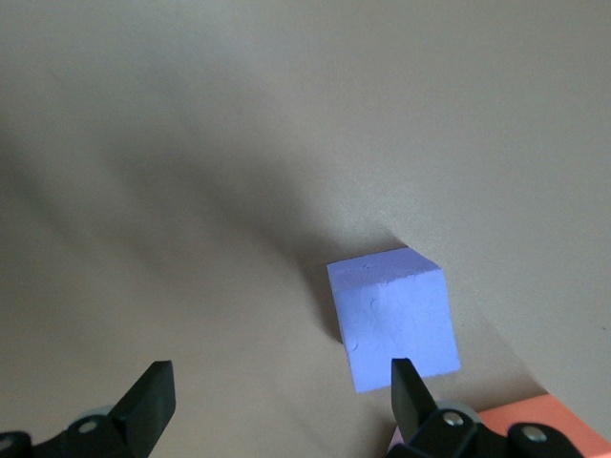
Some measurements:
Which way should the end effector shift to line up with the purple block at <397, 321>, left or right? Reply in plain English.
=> Right, that's it.
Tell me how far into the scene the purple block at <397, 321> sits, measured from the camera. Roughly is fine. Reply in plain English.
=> It's 20 cm away.
